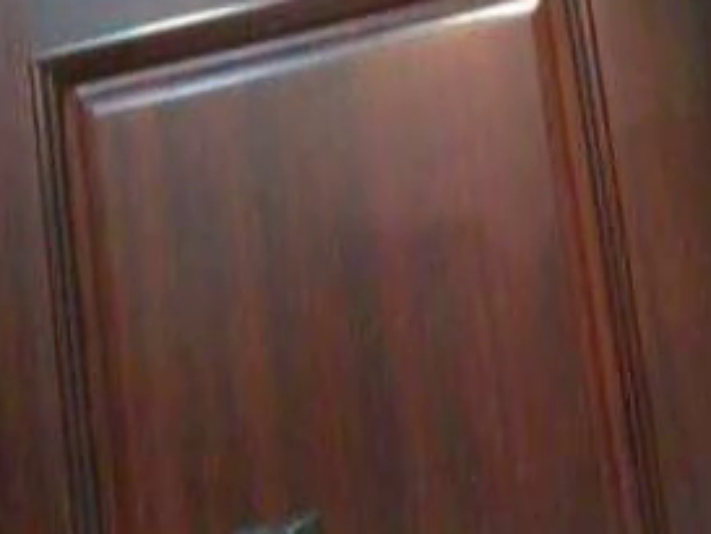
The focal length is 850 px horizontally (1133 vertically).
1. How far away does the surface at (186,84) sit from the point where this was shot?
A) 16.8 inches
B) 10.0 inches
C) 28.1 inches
C
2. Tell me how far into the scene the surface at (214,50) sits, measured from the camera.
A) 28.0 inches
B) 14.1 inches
A
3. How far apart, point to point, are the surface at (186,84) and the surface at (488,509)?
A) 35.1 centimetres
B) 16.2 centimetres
A
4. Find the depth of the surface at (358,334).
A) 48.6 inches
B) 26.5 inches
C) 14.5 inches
B
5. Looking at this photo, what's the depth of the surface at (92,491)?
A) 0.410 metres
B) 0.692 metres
B
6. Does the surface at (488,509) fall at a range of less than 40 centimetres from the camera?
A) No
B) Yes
A
